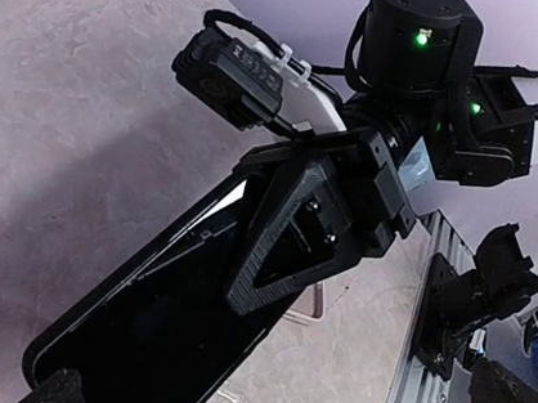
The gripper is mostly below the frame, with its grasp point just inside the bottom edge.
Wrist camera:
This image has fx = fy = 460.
| the phone at (155, 339) left-right offset relative to the gripper | Left by 5.0 centimetres. |
